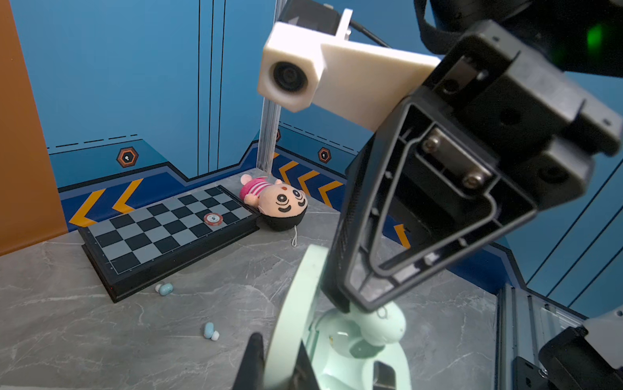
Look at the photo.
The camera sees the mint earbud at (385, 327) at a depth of 10.5 centimetres.
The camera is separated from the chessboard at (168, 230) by 48.7 centimetres.
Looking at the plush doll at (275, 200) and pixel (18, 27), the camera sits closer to pixel (18, 27).
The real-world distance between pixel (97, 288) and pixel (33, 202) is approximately 20.6 centimetres.
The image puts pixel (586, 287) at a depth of 61.2 centimetres.
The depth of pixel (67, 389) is 27.8 centimetres.
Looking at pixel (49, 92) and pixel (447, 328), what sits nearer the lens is pixel (49, 92).
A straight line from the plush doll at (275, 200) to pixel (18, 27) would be 49.4 centimetres long.
